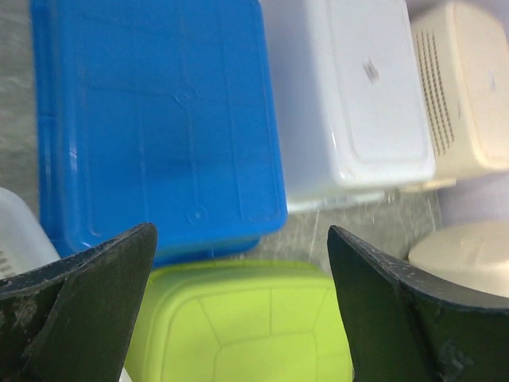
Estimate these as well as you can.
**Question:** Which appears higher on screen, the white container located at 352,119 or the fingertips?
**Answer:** The white container located at 352,119.

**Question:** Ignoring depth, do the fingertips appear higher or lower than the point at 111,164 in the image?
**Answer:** Lower.

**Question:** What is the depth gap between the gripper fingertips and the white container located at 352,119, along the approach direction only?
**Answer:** 30.6 centimeters.

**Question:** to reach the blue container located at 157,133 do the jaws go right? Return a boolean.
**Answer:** False

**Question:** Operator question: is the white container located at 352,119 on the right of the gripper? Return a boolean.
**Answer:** True

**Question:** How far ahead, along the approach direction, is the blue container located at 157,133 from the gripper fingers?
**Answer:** 18.3 centimeters.

